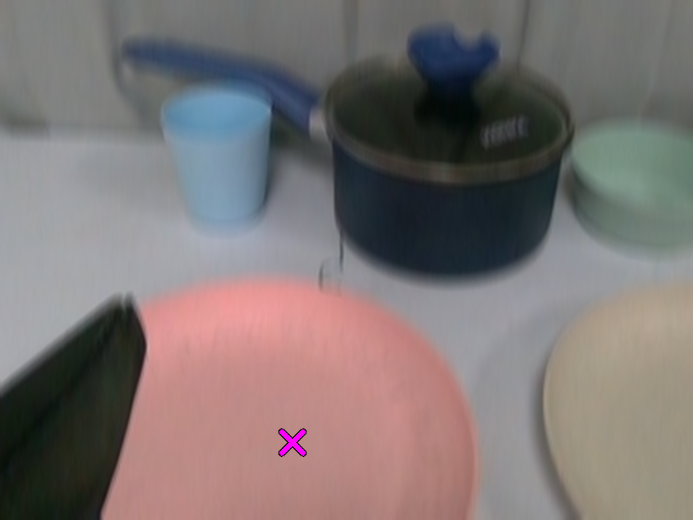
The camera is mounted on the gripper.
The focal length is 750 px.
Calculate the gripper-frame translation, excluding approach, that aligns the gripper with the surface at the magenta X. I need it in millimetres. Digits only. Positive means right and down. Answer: [-46, 251]
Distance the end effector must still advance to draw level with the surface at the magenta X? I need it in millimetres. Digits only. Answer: 179
